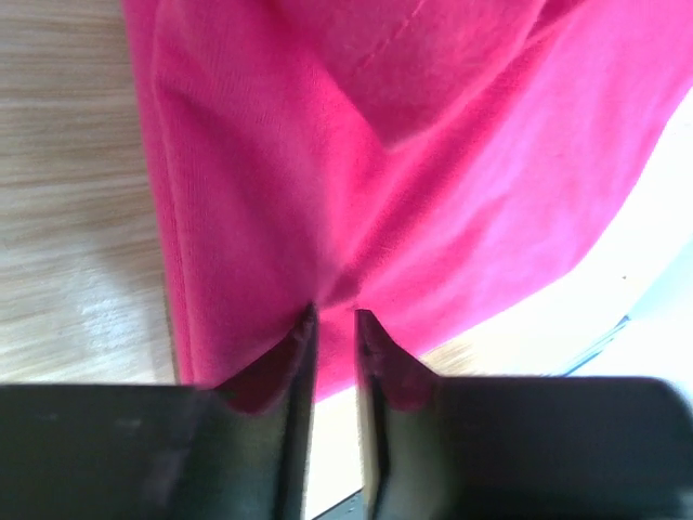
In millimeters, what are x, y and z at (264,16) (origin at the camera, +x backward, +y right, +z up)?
(-80, -16, 46)

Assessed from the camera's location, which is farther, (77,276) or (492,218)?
(492,218)

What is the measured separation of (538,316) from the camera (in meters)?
0.334

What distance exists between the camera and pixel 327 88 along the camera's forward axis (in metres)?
0.097

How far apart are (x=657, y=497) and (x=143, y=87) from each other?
0.295 ft

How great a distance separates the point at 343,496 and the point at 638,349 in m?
0.528

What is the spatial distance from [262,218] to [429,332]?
0.378 feet

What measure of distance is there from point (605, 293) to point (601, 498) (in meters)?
0.455

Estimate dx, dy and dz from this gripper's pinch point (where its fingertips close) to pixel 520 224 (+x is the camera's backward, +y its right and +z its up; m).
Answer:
(-0.030, 0.077, 0.034)

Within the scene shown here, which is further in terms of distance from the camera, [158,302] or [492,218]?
[492,218]

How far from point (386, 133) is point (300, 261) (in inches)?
1.71

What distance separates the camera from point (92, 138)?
0.261ft

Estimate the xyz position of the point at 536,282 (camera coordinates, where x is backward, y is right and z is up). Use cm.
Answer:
(-22.2, 9.9, -1.0)

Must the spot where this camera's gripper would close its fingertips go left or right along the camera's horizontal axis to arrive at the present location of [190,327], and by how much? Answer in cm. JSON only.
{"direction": "left", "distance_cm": 3.9}

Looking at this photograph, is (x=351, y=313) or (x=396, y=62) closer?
(x=396, y=62)

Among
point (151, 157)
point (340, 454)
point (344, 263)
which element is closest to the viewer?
point (151, 157)

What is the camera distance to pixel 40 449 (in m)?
0.031

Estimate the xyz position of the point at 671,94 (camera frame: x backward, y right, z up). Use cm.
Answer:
(-18.9, 14.5, 7.5)

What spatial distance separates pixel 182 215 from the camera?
9.4 centimetres

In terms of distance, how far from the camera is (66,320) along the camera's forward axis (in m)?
0.101

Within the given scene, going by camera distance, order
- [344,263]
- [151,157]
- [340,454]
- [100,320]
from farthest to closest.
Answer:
1. [340,454]
2. [344,263]
3. [100,320]
4. [151,157]

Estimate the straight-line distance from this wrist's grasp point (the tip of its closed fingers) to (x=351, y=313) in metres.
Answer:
0.008

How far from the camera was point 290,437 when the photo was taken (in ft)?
0.212

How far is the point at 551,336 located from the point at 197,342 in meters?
0.377

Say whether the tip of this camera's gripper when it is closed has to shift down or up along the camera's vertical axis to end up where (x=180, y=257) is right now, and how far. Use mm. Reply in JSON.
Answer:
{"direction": "up", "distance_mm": 19}

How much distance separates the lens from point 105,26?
0.230ft

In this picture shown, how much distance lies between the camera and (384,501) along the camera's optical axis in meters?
0.070
